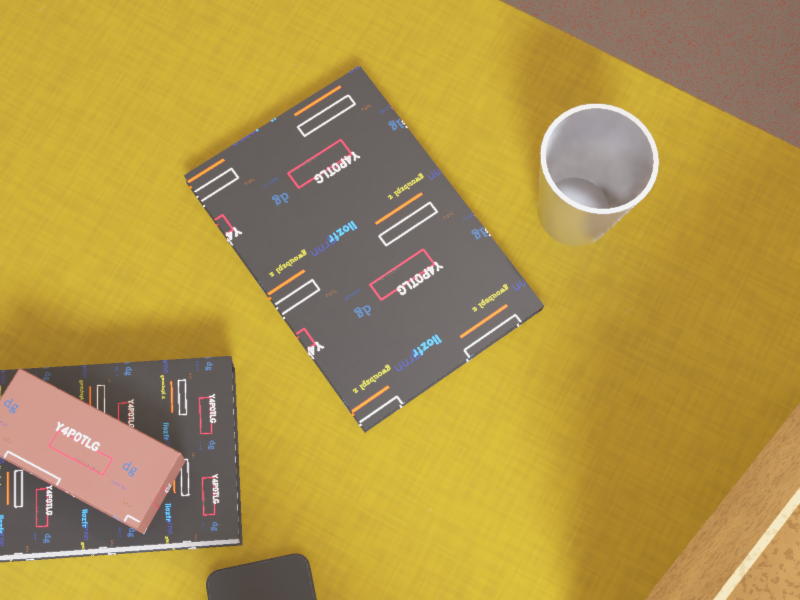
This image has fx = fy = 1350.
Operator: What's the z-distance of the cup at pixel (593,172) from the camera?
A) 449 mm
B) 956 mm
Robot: B
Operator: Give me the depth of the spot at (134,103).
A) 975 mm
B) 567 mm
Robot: A
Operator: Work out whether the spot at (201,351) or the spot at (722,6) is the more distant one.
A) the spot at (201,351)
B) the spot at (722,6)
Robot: B
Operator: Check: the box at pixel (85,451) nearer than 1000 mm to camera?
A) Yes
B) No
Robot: A
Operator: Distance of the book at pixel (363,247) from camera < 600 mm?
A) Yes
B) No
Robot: B
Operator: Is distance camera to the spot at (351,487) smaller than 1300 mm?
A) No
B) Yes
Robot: B
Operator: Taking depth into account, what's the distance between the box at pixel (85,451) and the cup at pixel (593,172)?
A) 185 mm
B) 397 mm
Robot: B
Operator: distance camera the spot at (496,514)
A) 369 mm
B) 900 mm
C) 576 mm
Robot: B
